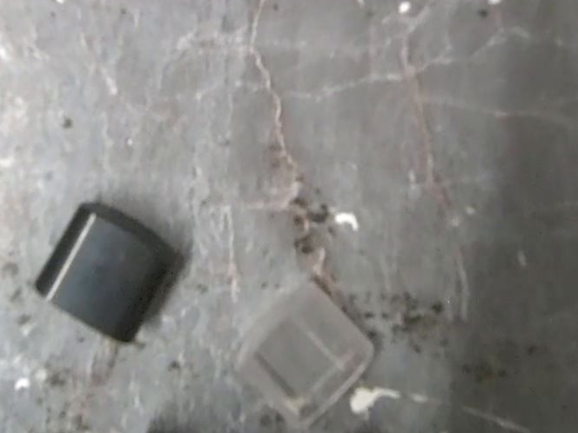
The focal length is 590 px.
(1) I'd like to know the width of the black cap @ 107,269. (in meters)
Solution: 0.016m
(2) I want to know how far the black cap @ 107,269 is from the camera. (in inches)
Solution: 3.4in
